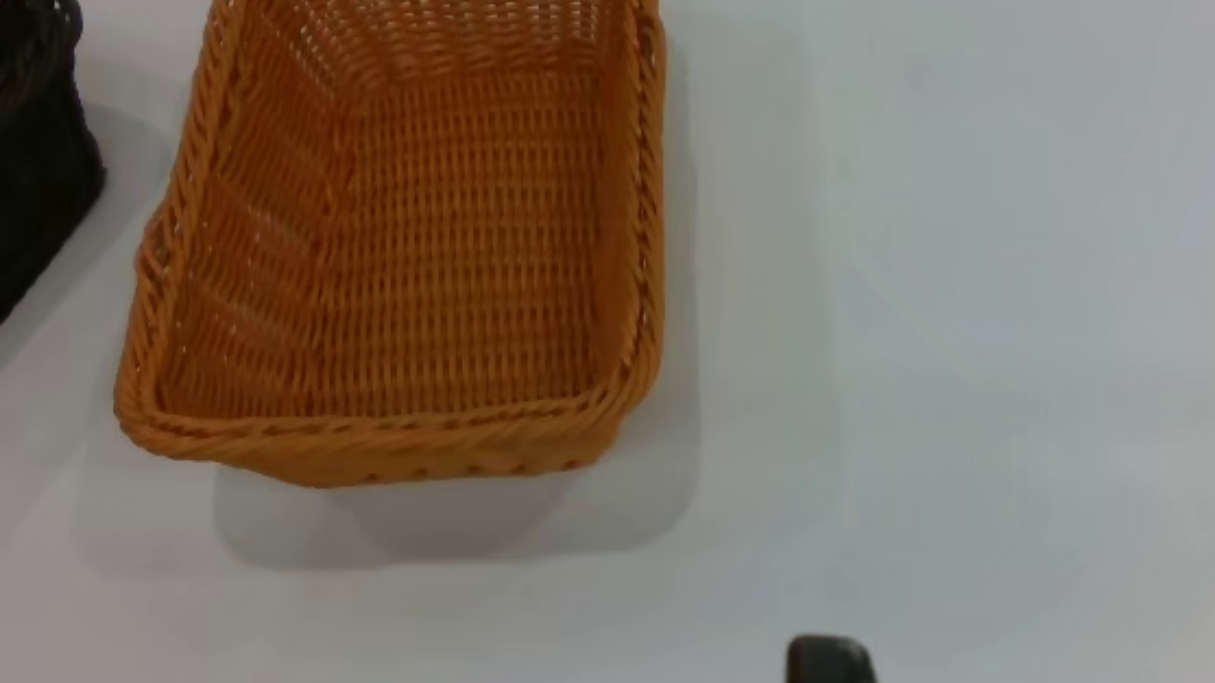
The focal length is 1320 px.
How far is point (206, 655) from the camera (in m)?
0.516
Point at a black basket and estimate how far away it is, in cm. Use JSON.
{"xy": [51, 164], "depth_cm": 61.3}
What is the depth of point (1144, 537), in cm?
51.0
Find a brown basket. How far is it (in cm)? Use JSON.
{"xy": [400, 262], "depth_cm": 60.5}
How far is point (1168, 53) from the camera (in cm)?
64.6
